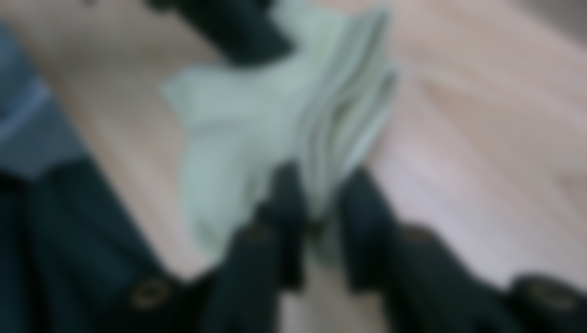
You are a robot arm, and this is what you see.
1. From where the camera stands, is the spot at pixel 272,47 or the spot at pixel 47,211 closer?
The spot at pixel 272,47
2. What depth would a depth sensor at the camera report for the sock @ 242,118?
11.0cm
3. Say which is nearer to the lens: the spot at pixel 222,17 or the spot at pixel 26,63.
The spot at pixel 222,17
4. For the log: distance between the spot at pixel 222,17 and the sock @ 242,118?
3.5cm
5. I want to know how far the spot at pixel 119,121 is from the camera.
14.7cm
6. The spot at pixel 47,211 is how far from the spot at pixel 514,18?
31.2cm
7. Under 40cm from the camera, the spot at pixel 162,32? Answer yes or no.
Yes
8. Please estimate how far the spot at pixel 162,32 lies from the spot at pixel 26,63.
128.7cm
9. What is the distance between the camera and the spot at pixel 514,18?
12.0cm
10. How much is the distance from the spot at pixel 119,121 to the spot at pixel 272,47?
9.0cm
